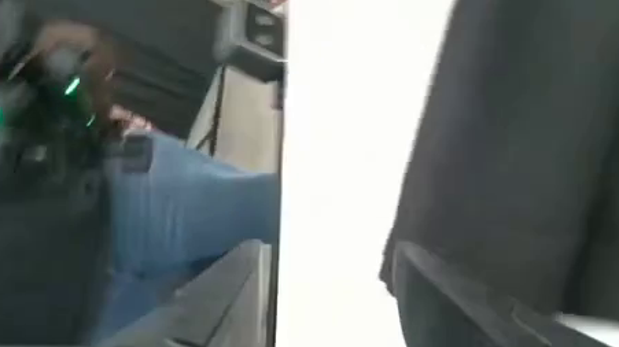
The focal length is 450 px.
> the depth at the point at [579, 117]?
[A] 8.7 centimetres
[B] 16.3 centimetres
B
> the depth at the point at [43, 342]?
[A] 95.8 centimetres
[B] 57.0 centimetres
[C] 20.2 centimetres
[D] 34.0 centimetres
B
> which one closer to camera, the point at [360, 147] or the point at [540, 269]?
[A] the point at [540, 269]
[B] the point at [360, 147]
A
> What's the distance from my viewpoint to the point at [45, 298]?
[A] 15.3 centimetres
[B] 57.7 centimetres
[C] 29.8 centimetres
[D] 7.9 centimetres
B
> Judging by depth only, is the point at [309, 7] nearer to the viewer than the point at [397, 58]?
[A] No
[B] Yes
A
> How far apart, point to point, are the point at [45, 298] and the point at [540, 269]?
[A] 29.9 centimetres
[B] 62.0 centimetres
B
